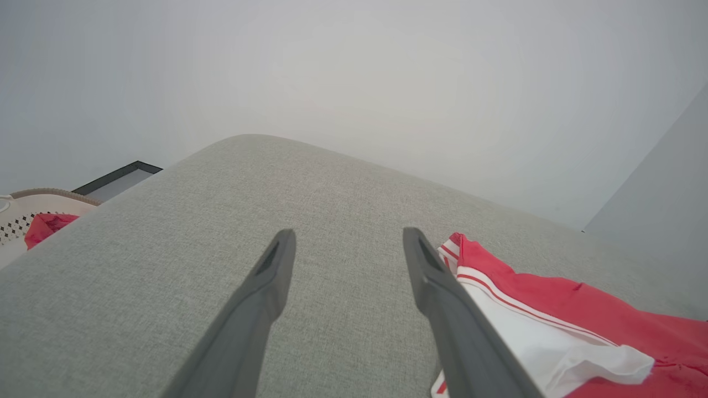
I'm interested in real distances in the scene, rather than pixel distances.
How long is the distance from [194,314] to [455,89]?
635 mm

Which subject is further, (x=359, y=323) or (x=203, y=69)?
(x=203, y=69)

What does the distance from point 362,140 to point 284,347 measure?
0.585 meters

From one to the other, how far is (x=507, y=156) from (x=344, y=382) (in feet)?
2.150

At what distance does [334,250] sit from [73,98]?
890mm

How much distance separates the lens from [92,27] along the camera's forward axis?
2.247 feet

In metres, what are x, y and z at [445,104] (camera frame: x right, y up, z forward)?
(0.215, 0.205, 0.641)

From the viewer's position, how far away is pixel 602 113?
0.581 meters

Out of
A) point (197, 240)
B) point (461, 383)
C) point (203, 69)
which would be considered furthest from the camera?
point (203, 69)

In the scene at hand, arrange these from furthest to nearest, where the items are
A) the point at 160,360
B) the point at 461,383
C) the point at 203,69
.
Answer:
1. the point at 203,69
2. the point at 160,360
3. the point at 461,383

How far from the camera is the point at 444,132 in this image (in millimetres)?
673

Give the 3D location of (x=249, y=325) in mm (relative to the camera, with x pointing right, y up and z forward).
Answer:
(-26, -33, 66)

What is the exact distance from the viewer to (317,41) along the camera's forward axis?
62.7cm

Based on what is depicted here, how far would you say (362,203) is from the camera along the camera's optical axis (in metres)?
0.361

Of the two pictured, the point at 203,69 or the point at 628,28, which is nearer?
the point at 628,28

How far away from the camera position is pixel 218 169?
376 millimetres

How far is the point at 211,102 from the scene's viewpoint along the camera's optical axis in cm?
76.7

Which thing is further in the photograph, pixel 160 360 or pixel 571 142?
pixel 571 142

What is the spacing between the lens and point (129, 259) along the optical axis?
231 mm

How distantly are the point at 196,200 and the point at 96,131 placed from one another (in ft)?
2.568

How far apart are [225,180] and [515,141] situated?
0.635 m

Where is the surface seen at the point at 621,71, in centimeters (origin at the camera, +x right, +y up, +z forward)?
(54.4, 24.5, 53.1)

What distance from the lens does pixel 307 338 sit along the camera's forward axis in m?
0.206
